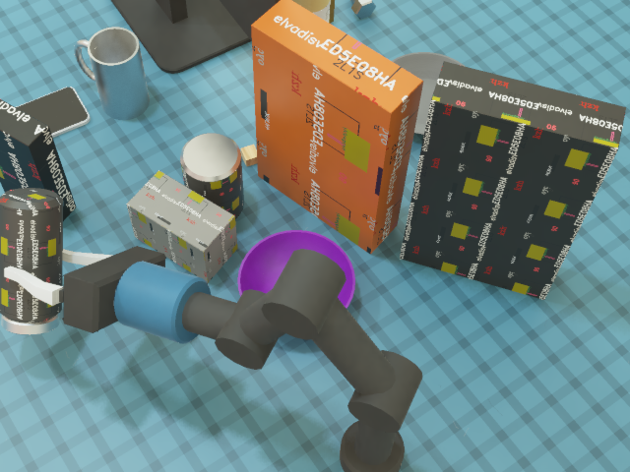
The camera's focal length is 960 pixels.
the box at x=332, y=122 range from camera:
106.8 cm.
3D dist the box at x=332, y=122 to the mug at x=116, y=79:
34.5 cm.
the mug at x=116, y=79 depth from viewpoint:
125.5 cm.
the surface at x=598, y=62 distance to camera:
140.6 cm.
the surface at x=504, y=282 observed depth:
119.1 cm.
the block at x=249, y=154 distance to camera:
128.4 cm.
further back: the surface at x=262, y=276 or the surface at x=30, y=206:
The surface at x=262, y=276.
